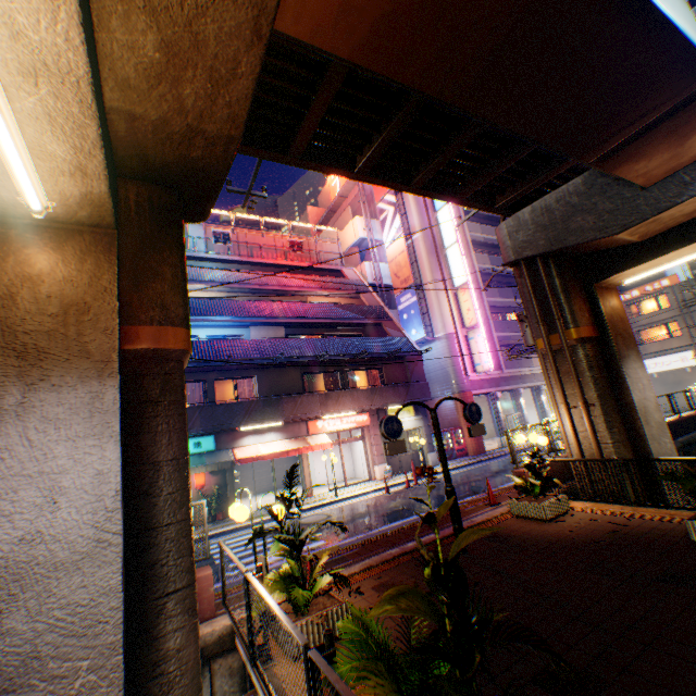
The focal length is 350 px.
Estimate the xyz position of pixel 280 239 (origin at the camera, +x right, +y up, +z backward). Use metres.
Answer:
(-5.69, 9.06, -29.14)

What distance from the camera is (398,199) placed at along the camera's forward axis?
3005 cm

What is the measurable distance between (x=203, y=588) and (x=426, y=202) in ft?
97.1

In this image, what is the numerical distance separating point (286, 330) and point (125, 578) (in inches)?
751

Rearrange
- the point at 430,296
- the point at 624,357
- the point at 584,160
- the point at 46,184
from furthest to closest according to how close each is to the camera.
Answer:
the point at 430,296, the point at 624,357, the point at 584,160, the point at 46,184

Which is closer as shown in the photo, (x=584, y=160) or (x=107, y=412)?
(x=107, y=412)

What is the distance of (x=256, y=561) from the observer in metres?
6.44

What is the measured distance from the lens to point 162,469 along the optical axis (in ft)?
15.2

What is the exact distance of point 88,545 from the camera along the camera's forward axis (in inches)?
149

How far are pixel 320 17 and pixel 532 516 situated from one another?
10859 mm

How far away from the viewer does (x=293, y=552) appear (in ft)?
19.2

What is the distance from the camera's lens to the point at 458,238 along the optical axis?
90.2 ft

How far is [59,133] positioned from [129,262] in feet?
6.51

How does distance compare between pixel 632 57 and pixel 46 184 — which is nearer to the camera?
pixel 46 184

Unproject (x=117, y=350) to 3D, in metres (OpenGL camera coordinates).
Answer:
(-2.92, -0.03, -4.41)

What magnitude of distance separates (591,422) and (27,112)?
42.2 feet

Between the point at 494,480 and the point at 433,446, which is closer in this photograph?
the point at 494,480

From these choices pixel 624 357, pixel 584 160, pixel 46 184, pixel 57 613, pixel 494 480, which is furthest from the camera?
pixel 494 480

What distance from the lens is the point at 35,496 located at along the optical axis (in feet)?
12.1

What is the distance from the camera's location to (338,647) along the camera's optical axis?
3.16 m

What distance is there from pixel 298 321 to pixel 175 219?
1649 centimetres

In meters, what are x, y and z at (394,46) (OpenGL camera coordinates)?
(0.59, 3.85, -4.45)

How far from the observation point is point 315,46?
4293 mm
